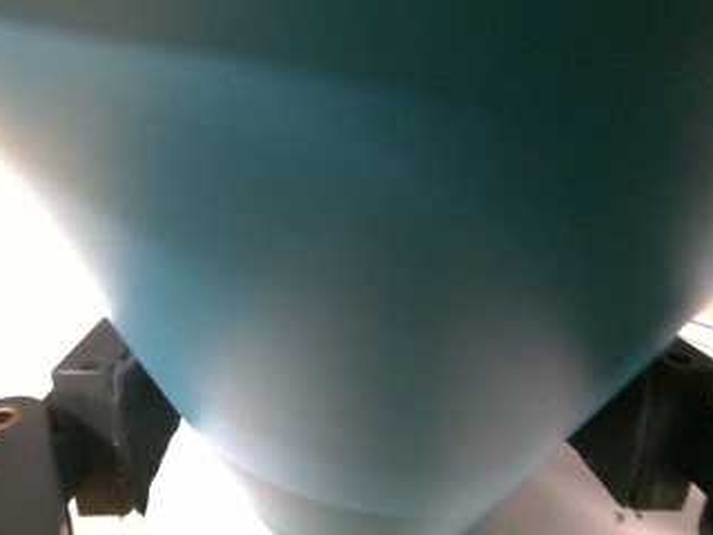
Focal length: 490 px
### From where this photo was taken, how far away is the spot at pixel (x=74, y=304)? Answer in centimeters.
Looks like 18 centimeters.

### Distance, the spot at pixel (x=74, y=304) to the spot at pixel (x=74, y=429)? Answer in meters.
Looks like 0.13 meters.

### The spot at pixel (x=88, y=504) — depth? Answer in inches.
It's 3 inches away.

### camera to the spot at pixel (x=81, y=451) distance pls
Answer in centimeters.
Approximately 7 centimeters.

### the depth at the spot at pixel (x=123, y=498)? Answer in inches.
It's about 3 inches away.

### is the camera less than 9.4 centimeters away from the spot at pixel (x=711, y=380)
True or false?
true

